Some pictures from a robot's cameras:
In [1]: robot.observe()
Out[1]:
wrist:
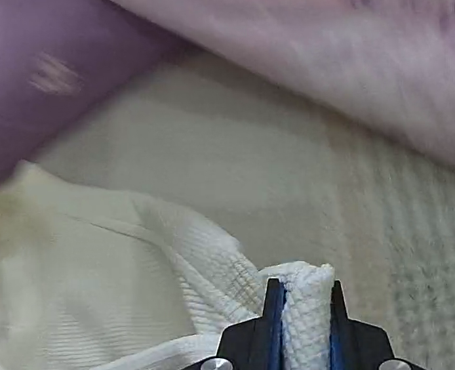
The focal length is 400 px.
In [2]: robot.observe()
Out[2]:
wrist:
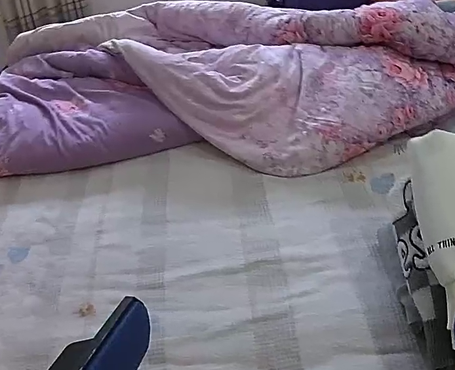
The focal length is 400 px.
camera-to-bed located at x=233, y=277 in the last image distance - 716 millimetres.
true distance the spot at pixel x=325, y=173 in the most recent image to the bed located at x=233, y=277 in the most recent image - 339 millimetres.
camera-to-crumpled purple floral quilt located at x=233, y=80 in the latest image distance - 1019 millimetres.
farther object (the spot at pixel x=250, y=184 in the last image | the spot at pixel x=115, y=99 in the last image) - The spot at pixel x=115, y=99 in the last image.
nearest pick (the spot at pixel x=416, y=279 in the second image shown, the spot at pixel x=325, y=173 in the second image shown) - The spot at pixel x=416, y=279 in the second image shown.
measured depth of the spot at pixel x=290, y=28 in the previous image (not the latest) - 194 millimetres.
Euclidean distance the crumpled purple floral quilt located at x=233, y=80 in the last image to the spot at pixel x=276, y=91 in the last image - 121 millimetres.
